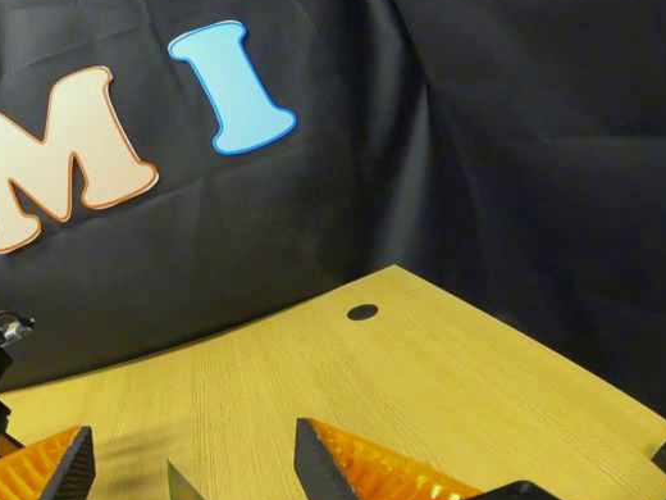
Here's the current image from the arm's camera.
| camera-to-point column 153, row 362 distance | 27.9 inches |
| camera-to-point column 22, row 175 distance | 22.9 inches |
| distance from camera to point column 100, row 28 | 24.1 inches |
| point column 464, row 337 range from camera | 22.3 inches |
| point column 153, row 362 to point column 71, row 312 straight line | 7.7 inches |
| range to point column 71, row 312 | 25.8 inches |
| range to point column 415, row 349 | 22.7 inches |
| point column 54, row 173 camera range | 23.9 inches |
